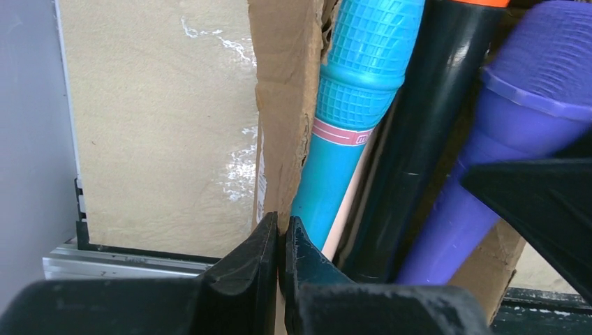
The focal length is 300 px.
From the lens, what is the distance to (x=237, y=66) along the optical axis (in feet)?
0.875

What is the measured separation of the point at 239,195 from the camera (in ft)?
1.015

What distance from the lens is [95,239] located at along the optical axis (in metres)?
0.327

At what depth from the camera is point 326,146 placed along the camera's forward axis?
0.484 feet

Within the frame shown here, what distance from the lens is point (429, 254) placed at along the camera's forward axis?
208 mm

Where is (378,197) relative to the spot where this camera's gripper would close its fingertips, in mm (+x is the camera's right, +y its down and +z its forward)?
(58, -6, 47)

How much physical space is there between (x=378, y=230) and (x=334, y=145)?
8.6 centimetres

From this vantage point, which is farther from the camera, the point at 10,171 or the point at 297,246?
the point at 10,171

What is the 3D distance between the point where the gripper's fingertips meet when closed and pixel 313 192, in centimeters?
2.5

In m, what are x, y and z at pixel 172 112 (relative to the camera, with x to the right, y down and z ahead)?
(-0.119, -0.053, 0.280)

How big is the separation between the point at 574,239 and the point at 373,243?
0.353 ft

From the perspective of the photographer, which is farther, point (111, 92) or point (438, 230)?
point (111, 92)

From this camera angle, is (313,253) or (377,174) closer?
(313,253)

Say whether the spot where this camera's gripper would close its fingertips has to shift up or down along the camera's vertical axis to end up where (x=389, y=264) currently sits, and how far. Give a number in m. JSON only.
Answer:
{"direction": "down", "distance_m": 0.046}

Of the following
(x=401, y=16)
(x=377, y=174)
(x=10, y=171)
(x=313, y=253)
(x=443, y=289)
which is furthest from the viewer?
(x=10, y=171)

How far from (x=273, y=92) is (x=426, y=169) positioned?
0.108 meters

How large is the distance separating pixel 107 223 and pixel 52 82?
0.148 m

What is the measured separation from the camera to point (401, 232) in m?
0.205

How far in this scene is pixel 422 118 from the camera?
0.545 feet

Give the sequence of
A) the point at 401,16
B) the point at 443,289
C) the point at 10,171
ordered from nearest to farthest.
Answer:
the point at 443,289 → the point at 401,16 → the point at 10,171

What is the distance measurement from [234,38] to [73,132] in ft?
0.593

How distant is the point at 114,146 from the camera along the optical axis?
292 mm

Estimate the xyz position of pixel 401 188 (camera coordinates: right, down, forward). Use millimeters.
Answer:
(63, 13, 188)

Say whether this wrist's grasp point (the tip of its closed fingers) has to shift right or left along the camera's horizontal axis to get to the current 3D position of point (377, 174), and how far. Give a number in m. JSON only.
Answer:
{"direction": "right", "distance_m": 0.056}

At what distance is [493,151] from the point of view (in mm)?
157

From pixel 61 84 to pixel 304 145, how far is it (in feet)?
0.900

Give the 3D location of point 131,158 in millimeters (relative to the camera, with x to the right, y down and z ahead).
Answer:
(-166, -10, 296)
